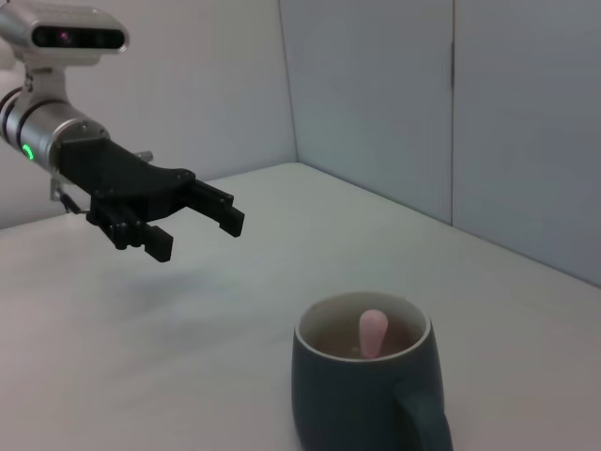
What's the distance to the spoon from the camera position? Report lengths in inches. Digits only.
13.7

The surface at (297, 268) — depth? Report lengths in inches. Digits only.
23.9

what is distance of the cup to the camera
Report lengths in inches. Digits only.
12.0

